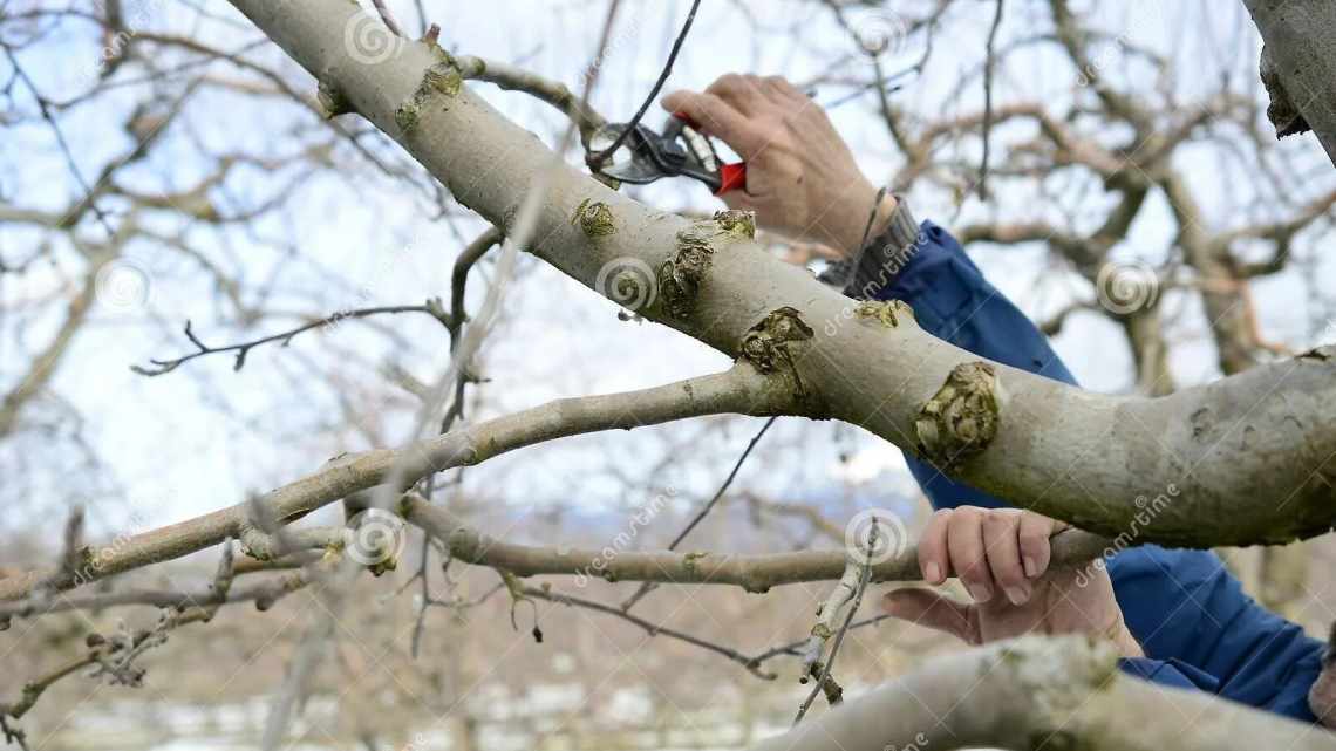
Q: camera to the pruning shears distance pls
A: Looks like 89.0 centimeters.
